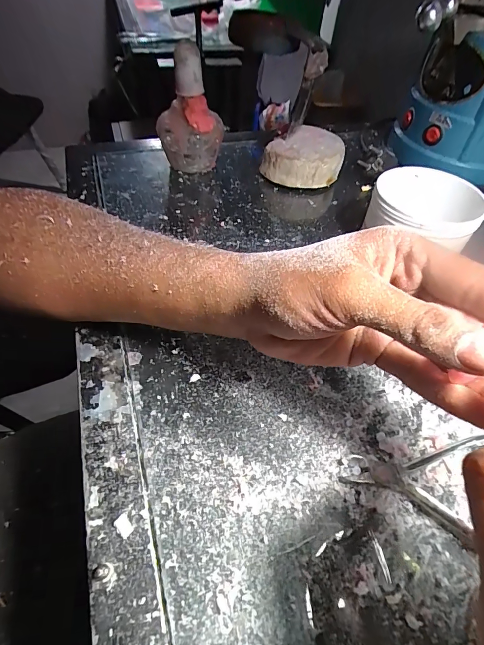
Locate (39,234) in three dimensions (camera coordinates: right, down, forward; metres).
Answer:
(-0.132, -0.058, 0.236)

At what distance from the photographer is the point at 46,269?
23.4 centimetres

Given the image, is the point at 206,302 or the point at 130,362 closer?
the point at 206,302

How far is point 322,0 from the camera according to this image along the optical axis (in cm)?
72.5

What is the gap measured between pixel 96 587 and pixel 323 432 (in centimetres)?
14.6

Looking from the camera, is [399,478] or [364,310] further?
[399,478]

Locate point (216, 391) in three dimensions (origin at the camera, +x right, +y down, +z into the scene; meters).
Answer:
(-0.017, 0.047, 0.243)

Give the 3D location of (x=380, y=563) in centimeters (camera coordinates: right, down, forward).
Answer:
(7.1, 12.4, 18.6)

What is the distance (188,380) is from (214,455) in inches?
2.16

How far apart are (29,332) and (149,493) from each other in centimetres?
60.7

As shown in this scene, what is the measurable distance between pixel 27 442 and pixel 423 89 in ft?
2.04

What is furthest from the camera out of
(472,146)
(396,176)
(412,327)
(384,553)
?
(472,146)

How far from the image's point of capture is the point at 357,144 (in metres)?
0.50

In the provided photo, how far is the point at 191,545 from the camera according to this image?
7.33 inches

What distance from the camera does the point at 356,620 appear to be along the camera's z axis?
17.2cm

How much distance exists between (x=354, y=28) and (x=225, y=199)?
713 millimetres

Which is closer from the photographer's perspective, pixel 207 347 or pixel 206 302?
pixel 206 302

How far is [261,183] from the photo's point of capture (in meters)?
0.42

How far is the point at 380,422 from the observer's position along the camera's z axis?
0.24 m

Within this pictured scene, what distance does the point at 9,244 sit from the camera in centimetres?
23.8

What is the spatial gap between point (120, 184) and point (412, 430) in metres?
0.37

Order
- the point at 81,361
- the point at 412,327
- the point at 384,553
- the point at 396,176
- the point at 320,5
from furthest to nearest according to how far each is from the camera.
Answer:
1. the point at 320,5
2. the point at 396,176
3. the point at 81,361
4. the point at 384,553
5. the point at 412,327

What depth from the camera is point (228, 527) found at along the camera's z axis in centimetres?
19.2
